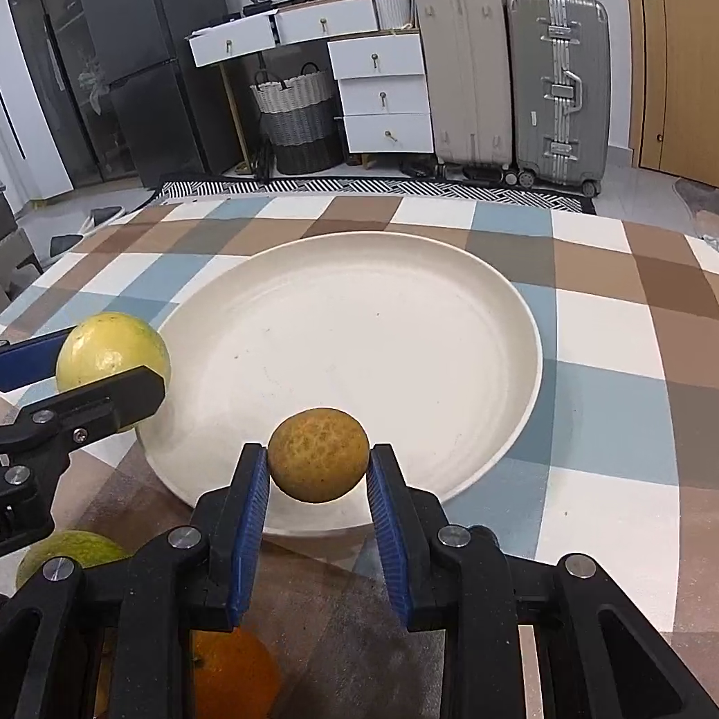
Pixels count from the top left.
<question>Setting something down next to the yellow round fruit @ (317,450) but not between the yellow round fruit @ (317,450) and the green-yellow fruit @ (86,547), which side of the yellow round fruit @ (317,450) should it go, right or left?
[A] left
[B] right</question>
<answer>B</answer>
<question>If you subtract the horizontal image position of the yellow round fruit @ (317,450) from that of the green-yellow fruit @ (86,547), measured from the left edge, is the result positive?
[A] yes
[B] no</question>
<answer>B</answer>
